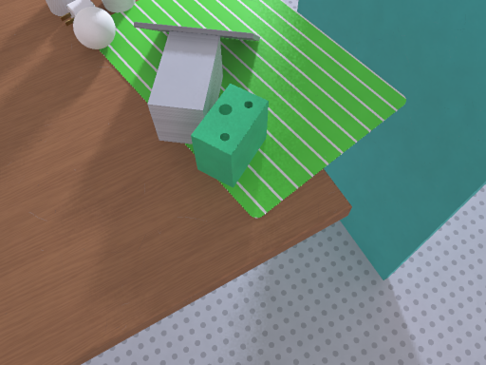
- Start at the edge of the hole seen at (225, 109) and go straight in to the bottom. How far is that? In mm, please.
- 8 mm.
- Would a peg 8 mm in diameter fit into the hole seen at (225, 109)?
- Yes.
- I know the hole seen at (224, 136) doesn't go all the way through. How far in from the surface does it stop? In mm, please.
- 6 mm.
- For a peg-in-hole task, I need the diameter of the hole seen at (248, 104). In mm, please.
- 10 mm.
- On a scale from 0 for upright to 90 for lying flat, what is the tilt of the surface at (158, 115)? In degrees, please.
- 0 deg.
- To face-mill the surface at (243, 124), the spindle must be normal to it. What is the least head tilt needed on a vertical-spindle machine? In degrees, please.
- 1 deg.
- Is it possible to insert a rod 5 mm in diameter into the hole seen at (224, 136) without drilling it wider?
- Yes.
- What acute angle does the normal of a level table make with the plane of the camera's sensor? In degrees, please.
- 62 deg.
